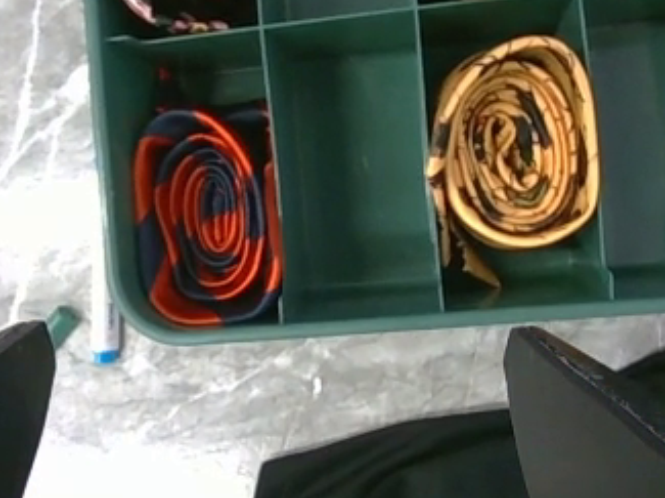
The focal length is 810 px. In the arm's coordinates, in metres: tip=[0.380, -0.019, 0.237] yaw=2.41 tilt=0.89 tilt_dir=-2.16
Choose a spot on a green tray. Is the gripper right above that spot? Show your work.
Green tray: at (451, 312)
Going straight down, the gripper lands at: (375, 287)
Error right in the image ≈ 0.033 m
Error up in the image ≈ -0.005 m
Image right, in the arm's axes = (cos(yaw), sin(yaw)) = (cos(2.41), sin(2.41)) = (-0.744, 0.668)
Image up, in the arm's axes = (-sin(yaw), cos(yaw)) = (-0.668, -0.744)
Move = error right * image right + error up * image up = 0.033 * (-0.744, 0.668) + (-0.005) * (-0.668, -0.744) = (-0.021, 0.026) m
Goal = tip + move = (0.380, -0.019) + (-0.021, 0.026) = (0.359, 0.007) m
Distance to move = sqrt((-0.021)^2 + 0.026^2) = 0.033 m
Lined up (within 0.02 m)? 0.033 >= 0.02, so no
